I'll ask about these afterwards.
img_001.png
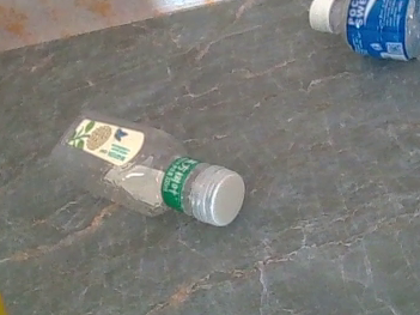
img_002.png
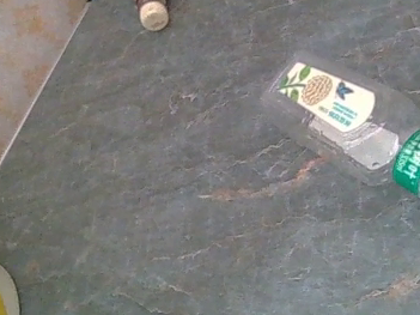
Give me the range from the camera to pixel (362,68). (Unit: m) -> around 0.371 m
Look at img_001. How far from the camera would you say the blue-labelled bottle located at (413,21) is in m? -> around 0.333 m
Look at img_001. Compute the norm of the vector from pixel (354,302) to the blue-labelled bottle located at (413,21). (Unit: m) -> around 0.205 m
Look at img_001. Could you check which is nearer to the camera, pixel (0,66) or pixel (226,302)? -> pixel (226,302)
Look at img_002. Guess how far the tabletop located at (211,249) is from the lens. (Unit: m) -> around 0.383 m
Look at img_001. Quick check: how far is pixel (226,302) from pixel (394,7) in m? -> around 0.244 m
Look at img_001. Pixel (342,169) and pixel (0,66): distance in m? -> around 0.506 m
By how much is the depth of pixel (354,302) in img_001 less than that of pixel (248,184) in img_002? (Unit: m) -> 0.105 m
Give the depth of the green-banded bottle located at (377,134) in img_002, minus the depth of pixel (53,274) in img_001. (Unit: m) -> -0.110 m
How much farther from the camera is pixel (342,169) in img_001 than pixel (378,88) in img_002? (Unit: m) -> 0.052 m
